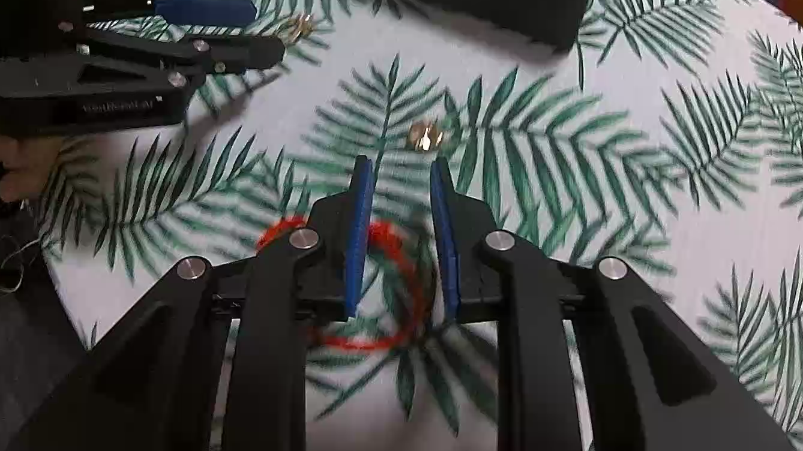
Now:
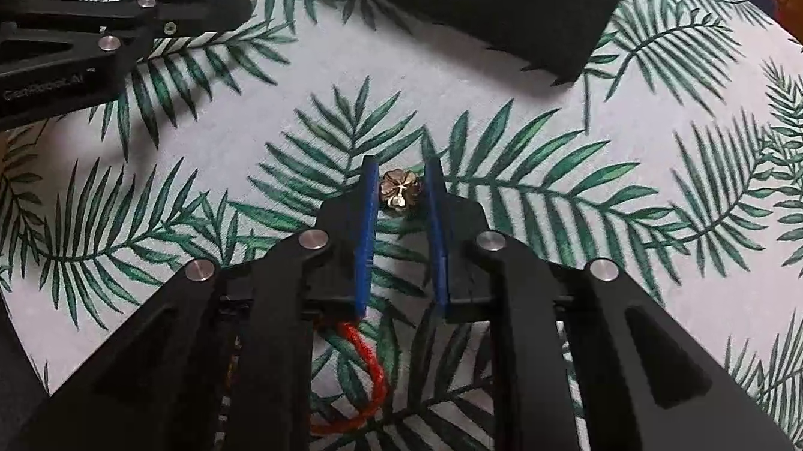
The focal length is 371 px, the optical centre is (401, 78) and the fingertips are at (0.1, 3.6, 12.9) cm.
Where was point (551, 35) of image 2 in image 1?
[546, 14]
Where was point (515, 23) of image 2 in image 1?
[515, 5]
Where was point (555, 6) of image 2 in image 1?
out of view
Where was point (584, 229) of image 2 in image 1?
[586, 166]
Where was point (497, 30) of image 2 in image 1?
[502, 13]
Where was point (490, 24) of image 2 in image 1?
[496, 9]
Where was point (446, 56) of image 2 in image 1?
[461, 36]
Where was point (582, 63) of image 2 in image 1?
[573, 35]
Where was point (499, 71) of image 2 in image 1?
[505, 45]
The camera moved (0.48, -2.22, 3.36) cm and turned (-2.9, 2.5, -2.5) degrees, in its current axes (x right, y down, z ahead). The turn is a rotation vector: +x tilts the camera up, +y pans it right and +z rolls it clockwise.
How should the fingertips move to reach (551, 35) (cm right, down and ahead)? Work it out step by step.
Same point in image 1: (546, 14)
Lens distortion: too large to triangulate
Depth by eye ≈ 14.6 cm
Right of the camera ≈ 6.3 cm
Down from the camera ≈ -1.8 cm
From the fingertips = (right, down, depth) - fingertips = (6.3, -1.8, 14.6) - (0.1, 3.6, 12.9) = (6.2, -5.4, 1.7) cm
Would closing now pinch that exact spot? no
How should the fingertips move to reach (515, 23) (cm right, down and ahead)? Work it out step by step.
Same point in image 1: (515, 5)
Lens distortion: too large to triangulate
Depth by eye ≈ 15.4 cm
Right of the camera ≈ 4.9 cm
Down from the camera ≈ -2.4 cm
From the fingertips = (right, down, depth) - fingertips = (4.9, -2.4, 15.4) - (0.1, 3.6, 12.9) = (4.8, -6.0, 2.5) cm
Would closing now pinch that exact spot? no
